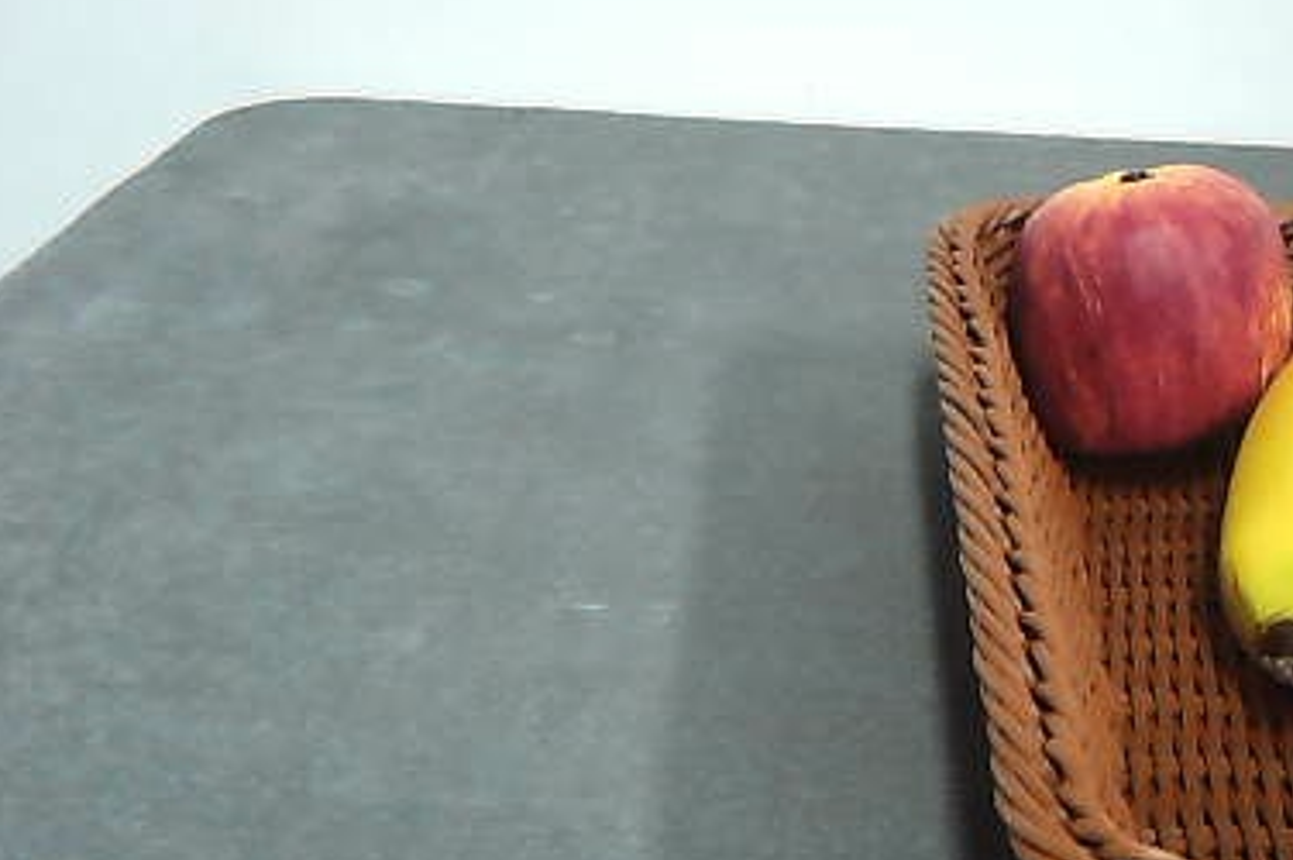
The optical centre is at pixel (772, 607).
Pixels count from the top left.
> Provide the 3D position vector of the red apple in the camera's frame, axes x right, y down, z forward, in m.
0.092, -0.073, 0.376
